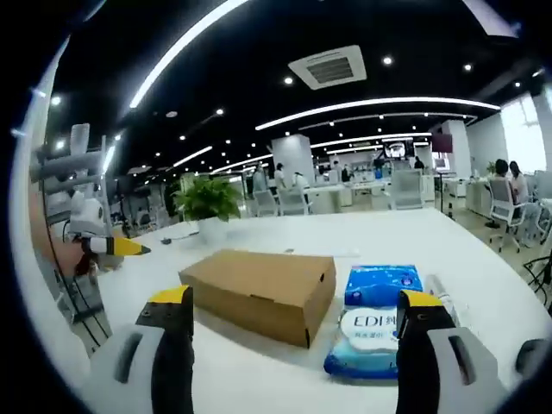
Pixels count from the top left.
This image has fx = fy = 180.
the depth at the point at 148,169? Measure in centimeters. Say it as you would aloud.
five hundred six centimetres
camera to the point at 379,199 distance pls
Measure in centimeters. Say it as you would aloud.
two hundred seventy-five centimetres
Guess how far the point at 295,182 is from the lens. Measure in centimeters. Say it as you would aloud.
five hundred fifty-five centimetres
